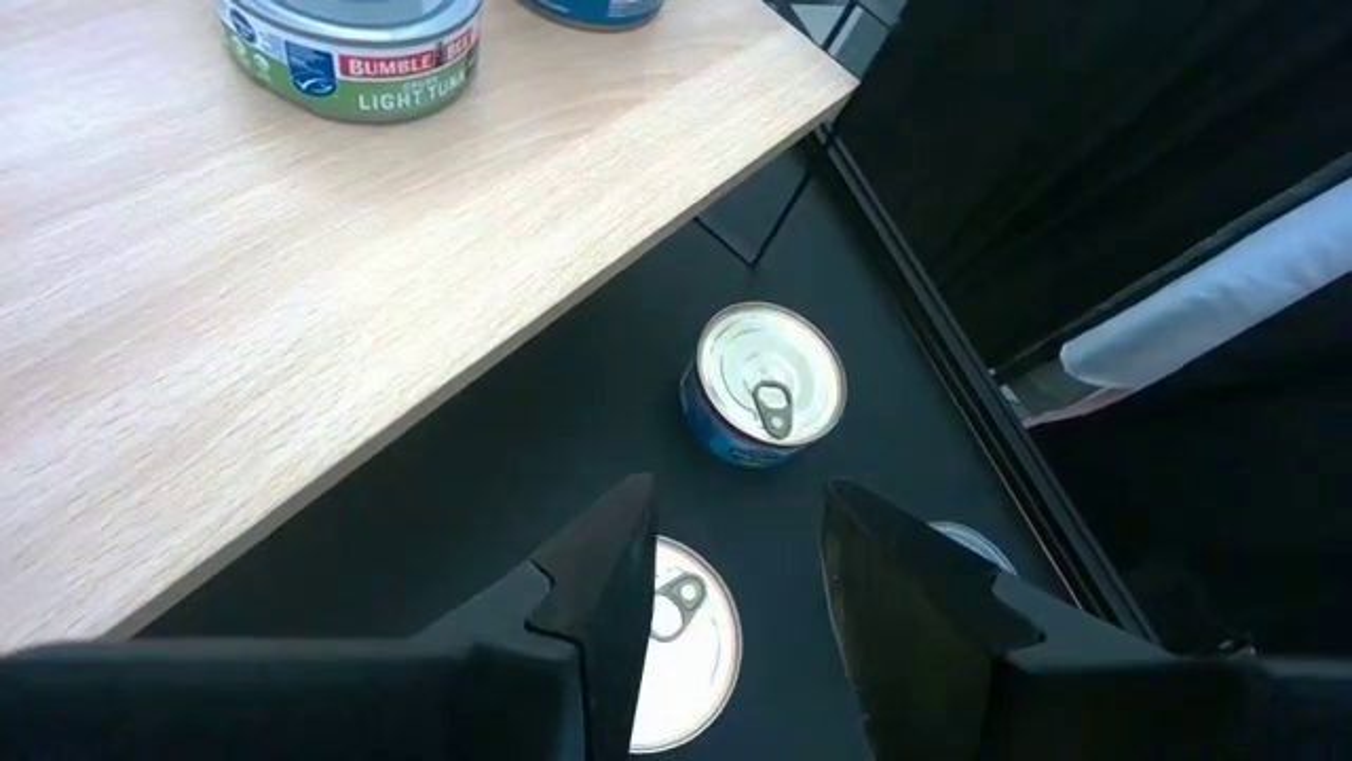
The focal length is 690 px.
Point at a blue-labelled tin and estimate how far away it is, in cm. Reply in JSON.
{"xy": [763, 381], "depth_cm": 36.2}
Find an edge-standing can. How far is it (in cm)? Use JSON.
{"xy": [368, 62], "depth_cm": 20.9}
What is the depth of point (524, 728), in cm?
4.1
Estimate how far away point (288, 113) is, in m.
0.224
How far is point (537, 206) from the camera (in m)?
0.236
